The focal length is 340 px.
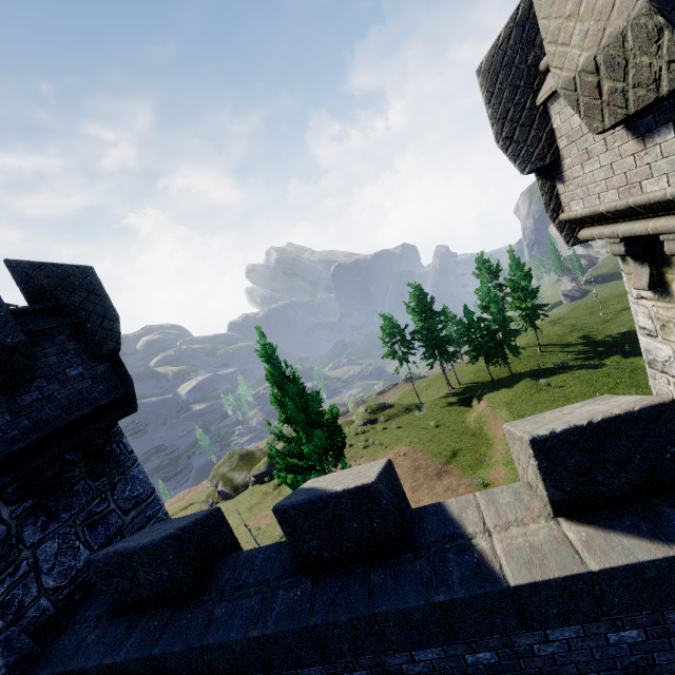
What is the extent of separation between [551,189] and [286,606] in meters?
6.93

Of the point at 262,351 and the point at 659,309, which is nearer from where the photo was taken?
the point at 659,309

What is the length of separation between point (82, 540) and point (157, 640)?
2.90 meters

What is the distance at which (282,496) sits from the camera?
38.0 m

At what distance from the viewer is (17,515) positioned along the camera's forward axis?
5.22 metres

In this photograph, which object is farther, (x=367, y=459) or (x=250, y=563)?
(x=367, y=459)

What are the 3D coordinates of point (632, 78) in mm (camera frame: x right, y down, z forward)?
(2550, -2240, 2920)

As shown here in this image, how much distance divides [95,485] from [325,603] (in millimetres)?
5274

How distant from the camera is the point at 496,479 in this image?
22.9 meters

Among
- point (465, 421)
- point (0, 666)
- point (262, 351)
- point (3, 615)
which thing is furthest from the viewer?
point (465, 421)

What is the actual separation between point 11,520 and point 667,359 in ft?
33.4

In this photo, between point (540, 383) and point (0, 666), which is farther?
point (540, 383)

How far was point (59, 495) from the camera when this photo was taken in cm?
571

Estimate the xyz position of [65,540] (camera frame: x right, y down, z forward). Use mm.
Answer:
(-4583, 3426, 5695)

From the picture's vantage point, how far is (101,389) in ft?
22.1

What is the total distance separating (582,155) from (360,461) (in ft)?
111

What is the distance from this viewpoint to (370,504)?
385 centimetres

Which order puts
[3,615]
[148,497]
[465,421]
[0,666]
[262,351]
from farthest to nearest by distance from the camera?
[465,421] → [262,351] → [148,497] → [3,615] → [0,666]

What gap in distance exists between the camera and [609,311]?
1764 inches

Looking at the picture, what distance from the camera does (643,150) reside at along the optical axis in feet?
11.6

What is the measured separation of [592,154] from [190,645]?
7685 mm

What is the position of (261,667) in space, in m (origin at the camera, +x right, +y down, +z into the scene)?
(-0.86, 3.71, 3.80)

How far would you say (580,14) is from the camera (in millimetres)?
3008
